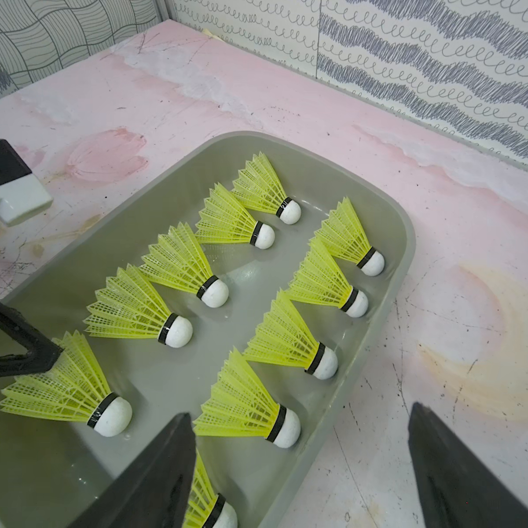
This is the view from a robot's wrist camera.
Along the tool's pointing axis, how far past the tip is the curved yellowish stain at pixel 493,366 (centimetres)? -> 14.4 centimetres.
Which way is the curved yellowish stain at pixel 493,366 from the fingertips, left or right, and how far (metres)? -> 0.180 metres right.
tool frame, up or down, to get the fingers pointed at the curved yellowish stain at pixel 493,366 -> Down.
